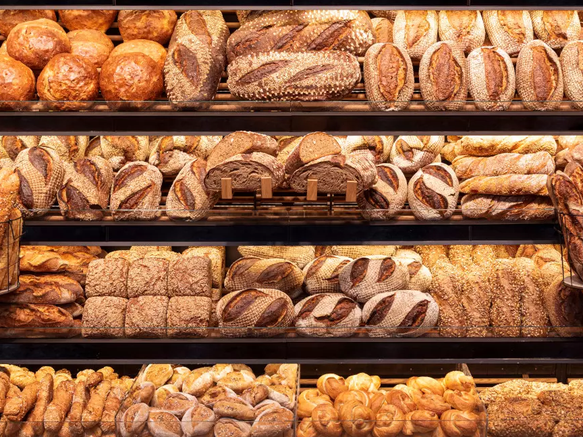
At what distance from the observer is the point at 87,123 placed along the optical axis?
9.04 ft

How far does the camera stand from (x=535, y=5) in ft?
9.08

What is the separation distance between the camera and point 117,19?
330 cm

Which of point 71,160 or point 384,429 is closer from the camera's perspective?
point 384,429

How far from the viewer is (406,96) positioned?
9.48ft

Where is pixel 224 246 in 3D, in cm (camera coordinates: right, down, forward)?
(-32, 13, 323)

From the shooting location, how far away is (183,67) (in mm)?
2862

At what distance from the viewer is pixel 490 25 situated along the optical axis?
3170 millimetres

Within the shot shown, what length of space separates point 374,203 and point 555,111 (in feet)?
2.74

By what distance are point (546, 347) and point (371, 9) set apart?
5.08ft

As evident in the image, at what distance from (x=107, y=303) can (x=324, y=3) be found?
1.52 m

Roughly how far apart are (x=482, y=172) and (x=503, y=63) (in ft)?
1.57

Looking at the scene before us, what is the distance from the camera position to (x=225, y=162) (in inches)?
104

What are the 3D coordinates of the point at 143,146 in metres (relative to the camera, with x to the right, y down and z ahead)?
(-0.70, -0.34, 3.14)

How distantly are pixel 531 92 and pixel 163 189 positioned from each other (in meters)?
1.71

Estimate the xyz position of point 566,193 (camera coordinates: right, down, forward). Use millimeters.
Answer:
(1039, -96, 2546)

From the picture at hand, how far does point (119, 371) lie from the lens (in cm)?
298

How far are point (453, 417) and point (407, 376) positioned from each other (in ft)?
1.39

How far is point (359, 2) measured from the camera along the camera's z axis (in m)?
2.76
